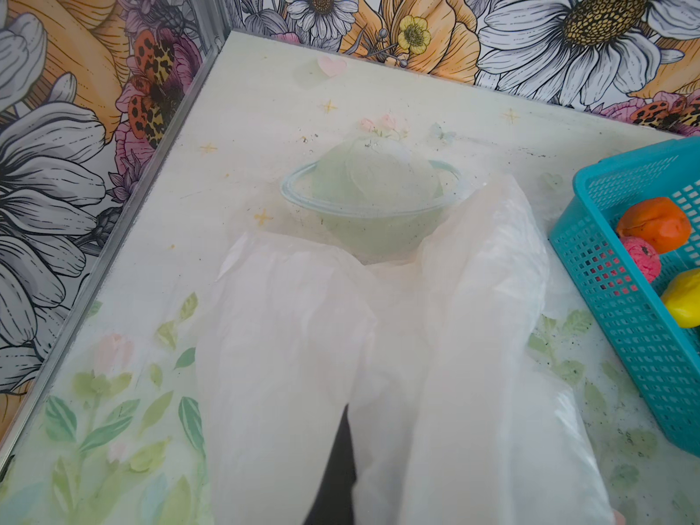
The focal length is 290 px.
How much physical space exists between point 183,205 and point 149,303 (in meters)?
0.124

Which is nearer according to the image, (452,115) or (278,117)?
(278,117)

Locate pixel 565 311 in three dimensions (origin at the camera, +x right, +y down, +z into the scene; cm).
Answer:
(29.2, 6.2, 39.0)

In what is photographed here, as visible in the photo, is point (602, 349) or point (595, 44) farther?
point (595, 44)

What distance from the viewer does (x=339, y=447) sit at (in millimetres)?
74

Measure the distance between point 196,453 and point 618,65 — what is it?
2.683ft

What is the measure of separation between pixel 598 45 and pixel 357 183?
18.38 inches

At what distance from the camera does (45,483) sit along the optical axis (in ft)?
0.953

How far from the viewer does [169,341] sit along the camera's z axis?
1.119 feet

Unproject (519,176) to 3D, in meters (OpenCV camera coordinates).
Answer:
(0.278, -0.132, 0.468)

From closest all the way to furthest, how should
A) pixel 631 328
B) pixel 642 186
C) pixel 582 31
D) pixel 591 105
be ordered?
pixel 631 328
pixel 642 186
pixel 582 31
pixel 591 105

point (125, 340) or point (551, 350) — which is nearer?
point (125, 340)

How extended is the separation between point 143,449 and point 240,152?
0.351m

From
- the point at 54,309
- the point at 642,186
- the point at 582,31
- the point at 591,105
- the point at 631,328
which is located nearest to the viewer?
the point at 631,328

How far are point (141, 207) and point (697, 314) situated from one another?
72.4cm

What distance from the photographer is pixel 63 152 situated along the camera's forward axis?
1.098 feet

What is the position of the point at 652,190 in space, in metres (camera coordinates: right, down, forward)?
(0.474, -0.105, 0.440)

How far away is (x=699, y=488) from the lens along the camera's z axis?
1.075ft

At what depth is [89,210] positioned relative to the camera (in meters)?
0.383

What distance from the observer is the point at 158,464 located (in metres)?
0.302

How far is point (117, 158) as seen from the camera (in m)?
0.407

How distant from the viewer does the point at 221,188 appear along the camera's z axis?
0.413 m

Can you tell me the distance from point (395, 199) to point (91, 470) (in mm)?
436
